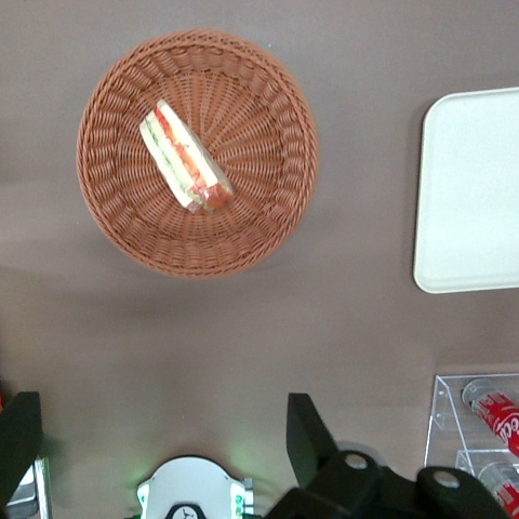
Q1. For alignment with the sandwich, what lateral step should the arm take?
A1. right: 1.2 cm

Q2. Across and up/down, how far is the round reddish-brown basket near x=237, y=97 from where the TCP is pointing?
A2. right: 6.2 cm, up: 19.8 cm

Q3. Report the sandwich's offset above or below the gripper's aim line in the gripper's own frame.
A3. up: 9.3 cm

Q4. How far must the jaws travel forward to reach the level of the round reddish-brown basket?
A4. approx. 39.3 cm

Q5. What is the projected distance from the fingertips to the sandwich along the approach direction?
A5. approx. 29.9 cm

